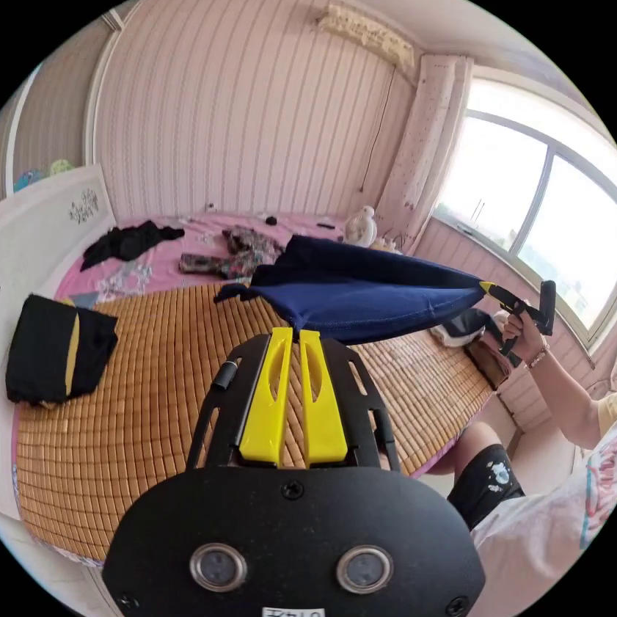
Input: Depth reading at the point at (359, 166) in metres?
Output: The depth is 1.817 metres.
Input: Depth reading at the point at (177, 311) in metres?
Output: The depth is 0.611 metres.
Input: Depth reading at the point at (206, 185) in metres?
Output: The depth is 1.392 metres.
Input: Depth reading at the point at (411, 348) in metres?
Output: The depth is 0.719 metres.
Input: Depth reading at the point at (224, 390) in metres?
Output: The depth is 0.075 metres.
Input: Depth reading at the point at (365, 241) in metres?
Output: The depth is 1.258 metres.
